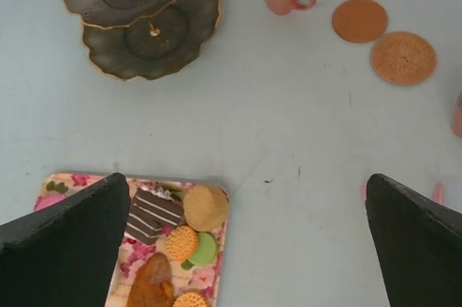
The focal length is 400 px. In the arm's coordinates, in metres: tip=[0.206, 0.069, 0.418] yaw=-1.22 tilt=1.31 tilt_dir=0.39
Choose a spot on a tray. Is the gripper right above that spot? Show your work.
Tray: at (198, 278)
Where the gripper would land: (293, 277)
Error right in the image ≈ -0.127 m
Error up in the image ≈ 0.000 m
Image right, in the arm's axes = (cos(yaw), sin(yaw)) = (cos(-1.22), sin(-1.22)) = (0.344, -0.939)
Image up, in the arm's axes = (-sin(yaw), cos(yaw)) = (0.939, 0.344)
Move = error right × image right + error up × image up = -0.127 × (0.344, -0.939) + 0.000 × (0.939, 0.344) = (-0.044, 0.119) m
New position = tip + move = (0.206, 0.069) + (-0.044, 0.119) = (0.162, 0.188) m
Distance to move = √((-0.044)² + 0.119²) = 0.127 m
Lined up (within 0.02 m)? 0.127 ≥ 0.02, so no
